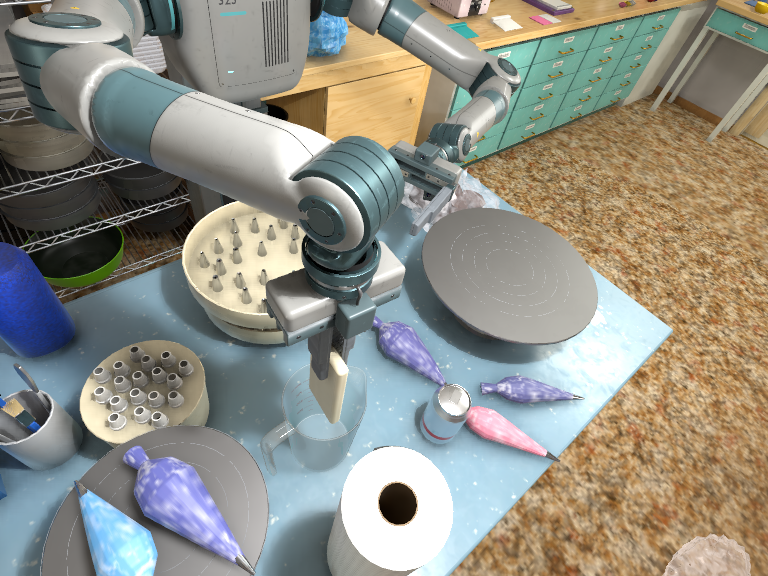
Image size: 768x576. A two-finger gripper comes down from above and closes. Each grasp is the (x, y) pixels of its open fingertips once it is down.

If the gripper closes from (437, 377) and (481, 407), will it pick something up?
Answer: No

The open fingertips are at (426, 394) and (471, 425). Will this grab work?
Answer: Yes

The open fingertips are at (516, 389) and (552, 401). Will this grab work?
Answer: No

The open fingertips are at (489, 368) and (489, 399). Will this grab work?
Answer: No

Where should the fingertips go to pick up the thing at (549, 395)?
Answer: [[535, 377], [542, 415]]

